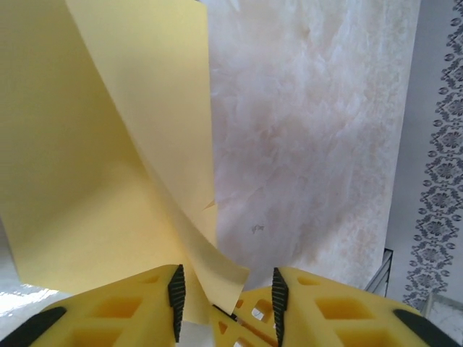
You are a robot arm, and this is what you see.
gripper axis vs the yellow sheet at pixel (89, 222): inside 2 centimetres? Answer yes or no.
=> no
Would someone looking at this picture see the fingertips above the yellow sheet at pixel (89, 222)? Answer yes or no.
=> no
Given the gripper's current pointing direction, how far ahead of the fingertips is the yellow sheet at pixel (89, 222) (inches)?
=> 1.0 inches
